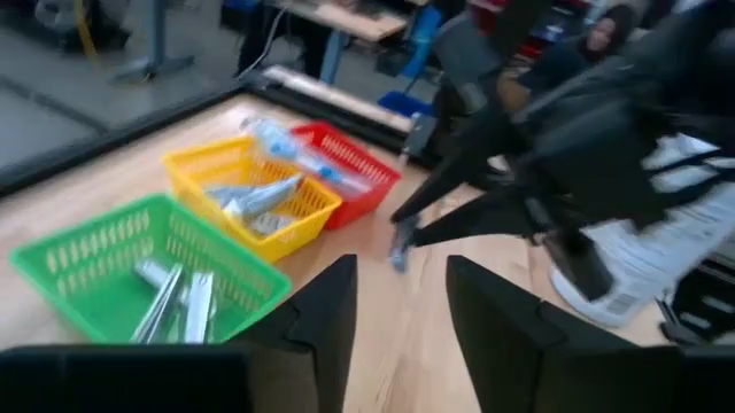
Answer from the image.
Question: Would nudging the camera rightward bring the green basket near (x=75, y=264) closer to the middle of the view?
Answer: No

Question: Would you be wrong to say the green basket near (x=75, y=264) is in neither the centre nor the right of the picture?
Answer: No

